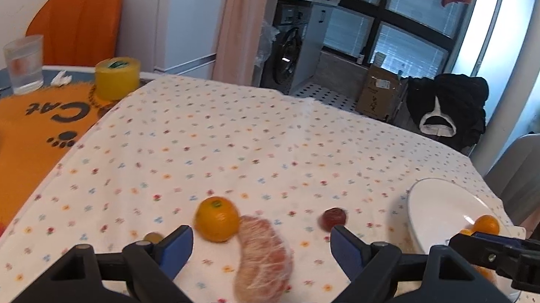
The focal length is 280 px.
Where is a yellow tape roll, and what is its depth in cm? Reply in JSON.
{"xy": [117, 74], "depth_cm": 37.9}
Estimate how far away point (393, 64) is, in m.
2.458
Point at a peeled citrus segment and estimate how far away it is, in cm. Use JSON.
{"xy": [262, 277], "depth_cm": 20.3}
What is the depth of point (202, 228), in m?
0.226
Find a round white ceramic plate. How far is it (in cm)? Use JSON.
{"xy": [442, 208], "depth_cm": 32.0}
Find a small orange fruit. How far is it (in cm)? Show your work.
Pixel: (217, 215)
Endpoints: (214, 242), (219, 197)
Span in the image = √((219 − 214)² + (242 − 197)²) = 45 px
Real span ≈ 3.9 cm
Distance = focal length × real span ÷ span in the image = 280 × 3.9 ÷ 45 = 24.3 cm
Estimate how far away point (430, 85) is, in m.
1.074
